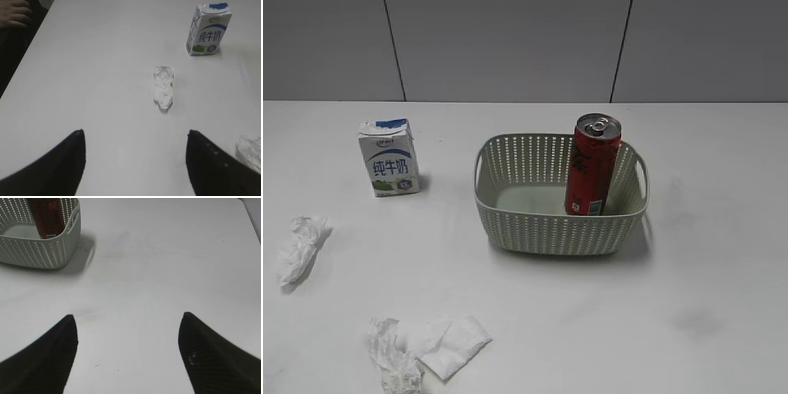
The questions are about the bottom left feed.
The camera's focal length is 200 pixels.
### how much farther is the can located at [48, 216] compared to the surface at [116, 360]
Approximately 4.7 centimetres.

### The basket located at [45, 251] is less than 20 centimetres from camera, true? True or false?
false

### Need depth of the surface at [59, 370] from the camera.
Approximately 9.2 centimetres.

### Tell me which of the surface at [252, 207] and the surface at [214, 318] is more distant from the lens.
That would be the surface at [252, 207].

